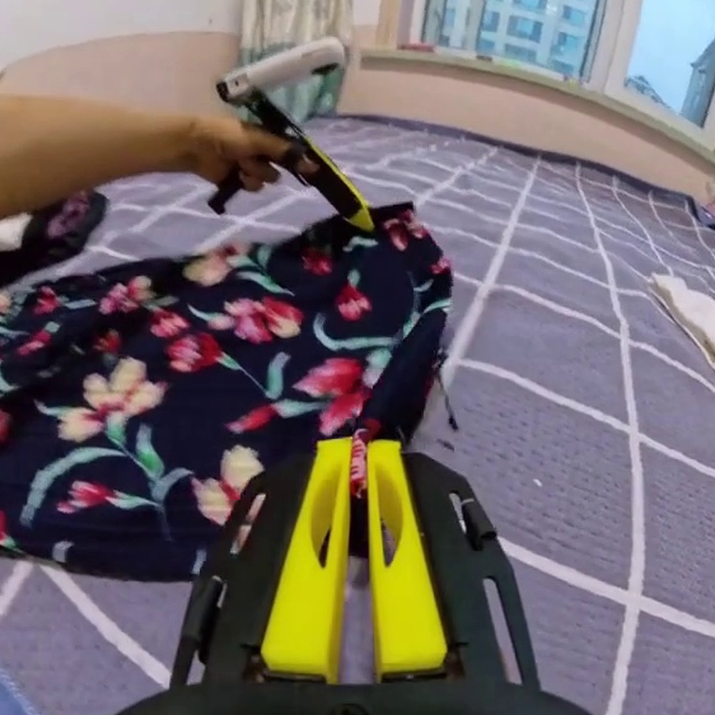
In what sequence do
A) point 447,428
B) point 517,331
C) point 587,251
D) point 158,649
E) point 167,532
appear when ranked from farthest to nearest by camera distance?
point 587,251 > point 517,331 > point 447,428 > point 167,532 > point 158,649

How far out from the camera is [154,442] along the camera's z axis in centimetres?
27.4

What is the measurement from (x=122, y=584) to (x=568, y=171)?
218.8cm

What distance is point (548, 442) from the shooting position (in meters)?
0.310

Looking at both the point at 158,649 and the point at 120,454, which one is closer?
the point at 158,649

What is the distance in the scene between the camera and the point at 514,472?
284 mm

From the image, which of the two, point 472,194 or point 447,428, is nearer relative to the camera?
point 447,428

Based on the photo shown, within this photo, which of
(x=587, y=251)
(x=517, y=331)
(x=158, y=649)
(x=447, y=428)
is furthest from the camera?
(x=587, y=251)

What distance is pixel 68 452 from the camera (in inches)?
10.19

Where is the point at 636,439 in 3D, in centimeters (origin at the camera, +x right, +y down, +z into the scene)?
(31.0, 7.3, 31.5)

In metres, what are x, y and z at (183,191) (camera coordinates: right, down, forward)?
(-0.462, -0.469, 0.882)

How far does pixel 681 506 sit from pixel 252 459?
1.385 feet

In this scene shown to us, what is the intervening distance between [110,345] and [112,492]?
0.653ft

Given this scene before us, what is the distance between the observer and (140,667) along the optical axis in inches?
5.97

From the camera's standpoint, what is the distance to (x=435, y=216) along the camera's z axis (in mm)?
767

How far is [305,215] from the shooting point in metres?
0.713

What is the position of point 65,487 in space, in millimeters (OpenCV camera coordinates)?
(-254, 93, 233)

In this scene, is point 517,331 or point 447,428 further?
point 517,331

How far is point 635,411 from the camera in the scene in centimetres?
34.8

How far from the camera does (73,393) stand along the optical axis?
311 mm

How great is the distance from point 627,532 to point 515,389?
18.7 centimetres

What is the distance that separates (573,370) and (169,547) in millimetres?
463

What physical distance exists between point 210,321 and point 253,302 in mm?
57
